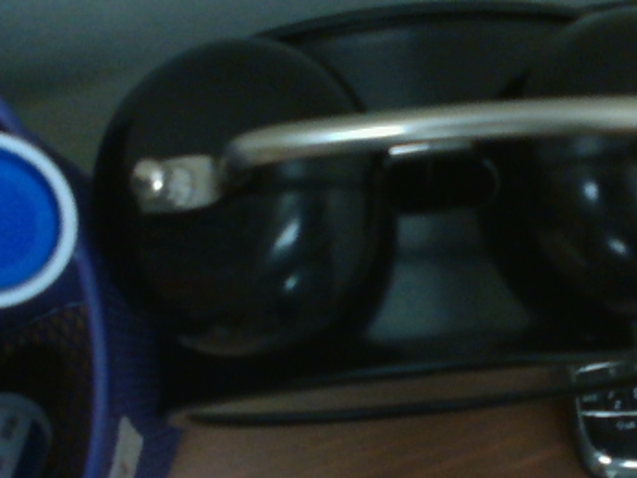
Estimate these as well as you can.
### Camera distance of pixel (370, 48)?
160 millimeters

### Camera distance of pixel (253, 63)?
145 millimeters

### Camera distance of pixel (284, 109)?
142 millimeters

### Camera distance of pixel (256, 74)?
144 millimeters

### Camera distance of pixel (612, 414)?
253 millimeters

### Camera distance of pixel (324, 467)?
264 millimeters

